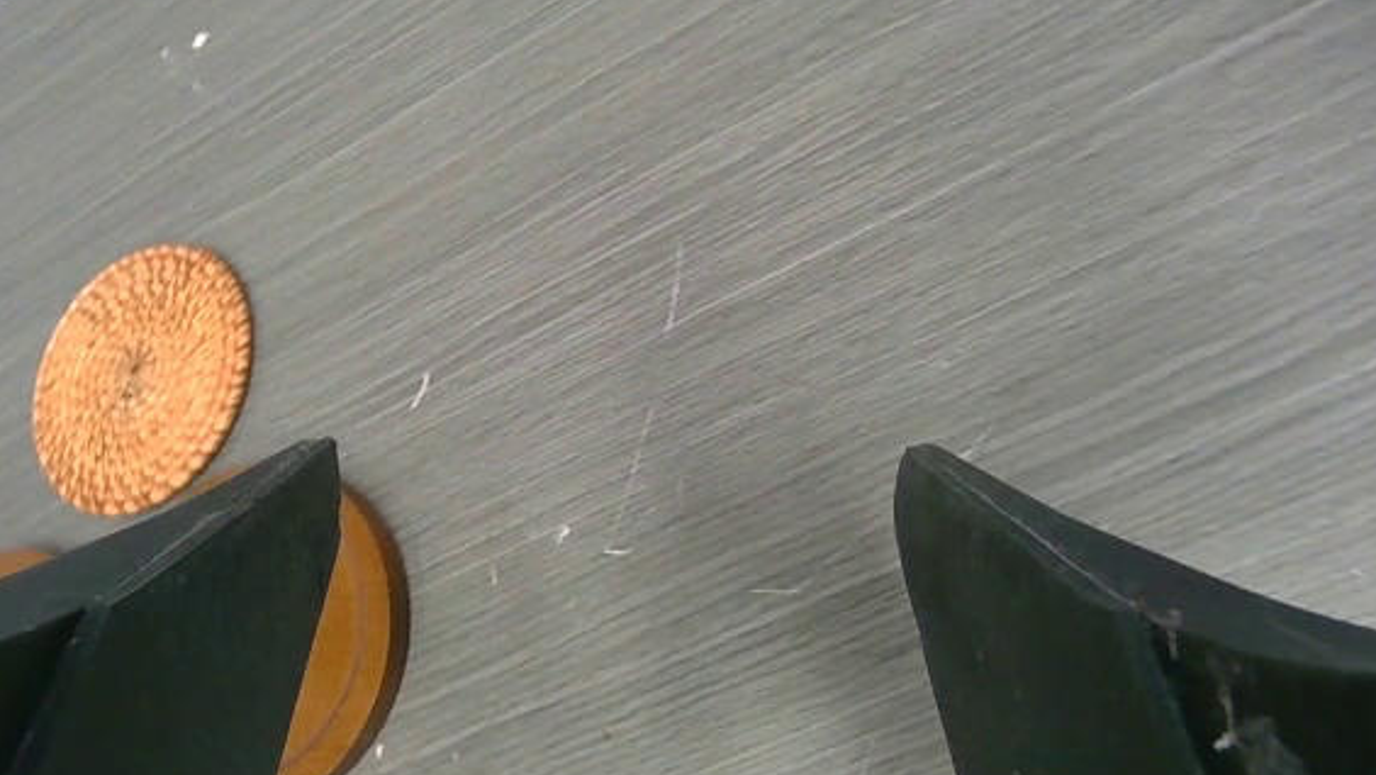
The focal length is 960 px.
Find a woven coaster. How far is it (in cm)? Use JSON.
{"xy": [144, 369], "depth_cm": 36.0}
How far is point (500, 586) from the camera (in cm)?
28.8
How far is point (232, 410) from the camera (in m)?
0.341
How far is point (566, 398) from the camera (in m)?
0.298
